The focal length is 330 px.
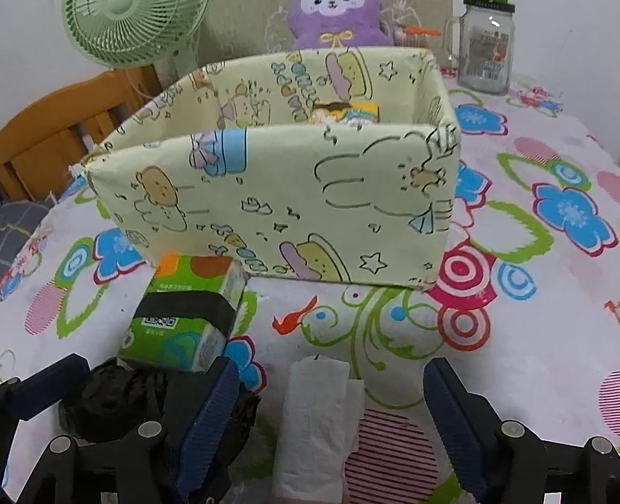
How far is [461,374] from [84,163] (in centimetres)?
22.8

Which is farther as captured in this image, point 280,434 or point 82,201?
point 82,201

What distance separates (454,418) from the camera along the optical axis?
7.6 cm

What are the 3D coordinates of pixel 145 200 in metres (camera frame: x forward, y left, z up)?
(0.155, 0.085, 0.028)

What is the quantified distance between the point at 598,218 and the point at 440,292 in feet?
0.555

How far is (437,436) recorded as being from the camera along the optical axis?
120 millimetres

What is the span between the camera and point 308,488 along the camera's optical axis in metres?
0.104

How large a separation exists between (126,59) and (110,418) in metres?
0.432

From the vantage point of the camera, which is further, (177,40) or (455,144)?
(177,40)

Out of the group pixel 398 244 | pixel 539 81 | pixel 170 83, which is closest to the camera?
pixel 398 244

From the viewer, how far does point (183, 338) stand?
14.9cm

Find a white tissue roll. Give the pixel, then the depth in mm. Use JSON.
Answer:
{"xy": [317, 442], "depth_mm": 116}

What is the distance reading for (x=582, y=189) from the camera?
216mm

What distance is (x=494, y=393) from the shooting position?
127 millimetres

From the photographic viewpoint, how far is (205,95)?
0.252 m

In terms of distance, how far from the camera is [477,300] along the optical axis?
0.540ft

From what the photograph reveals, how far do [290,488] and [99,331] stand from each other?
17.0cm

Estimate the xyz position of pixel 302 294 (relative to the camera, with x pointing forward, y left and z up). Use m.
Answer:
(0.187, 0.004, -0.024)
